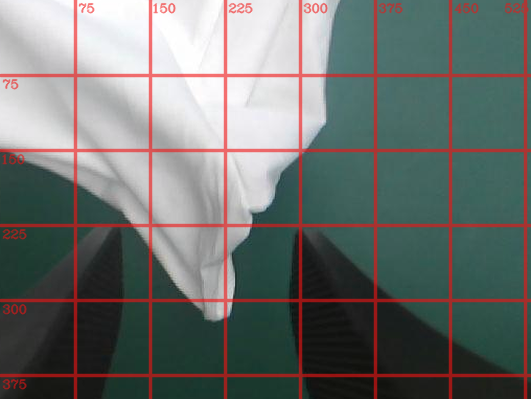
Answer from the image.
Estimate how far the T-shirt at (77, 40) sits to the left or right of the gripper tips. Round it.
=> left 6cm
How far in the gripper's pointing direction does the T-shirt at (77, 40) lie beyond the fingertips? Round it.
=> 14cm
